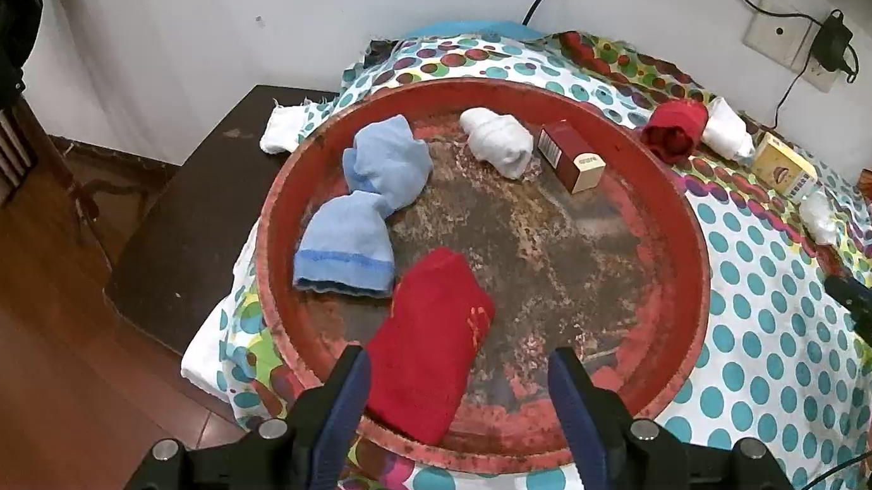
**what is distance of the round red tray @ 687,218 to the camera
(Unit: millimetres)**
around 270 millimetres

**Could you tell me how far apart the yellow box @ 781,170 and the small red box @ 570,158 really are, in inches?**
around 11.8 inches

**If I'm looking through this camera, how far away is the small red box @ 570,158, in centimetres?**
around 30.3 centimetres

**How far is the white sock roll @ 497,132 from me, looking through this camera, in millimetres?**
around 302 millimetres

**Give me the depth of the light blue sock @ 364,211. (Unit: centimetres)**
around 23.9 centimetres

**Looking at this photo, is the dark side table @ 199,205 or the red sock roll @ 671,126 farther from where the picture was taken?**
the dark side table

